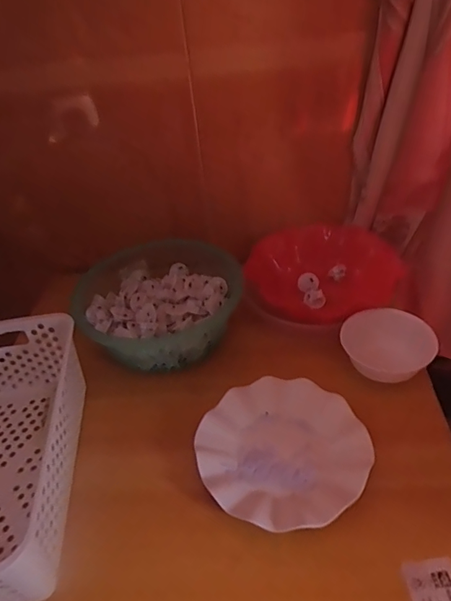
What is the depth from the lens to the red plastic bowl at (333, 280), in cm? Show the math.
Edge pixels: (243, 272), (404, 272)
Physical span across the line of sight ≈ 26.0 cm
Apparent span = 404 − 243 = 161 px
Focal length ≈ 460 px
Distance = focal length × physical span / apparent span = 460 × 26.0 / 161 = 74.3 cm
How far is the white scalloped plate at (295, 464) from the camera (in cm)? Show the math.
Edge pixels: (195, 454), (374, 454)
Physical span across the line of sight ≈ 20.1 cm
Apparent span = 374 − 195 = 179 px
Distance = focal length × physical span / apparent span = 460 × 20.1 / 179 = 51.7 cm
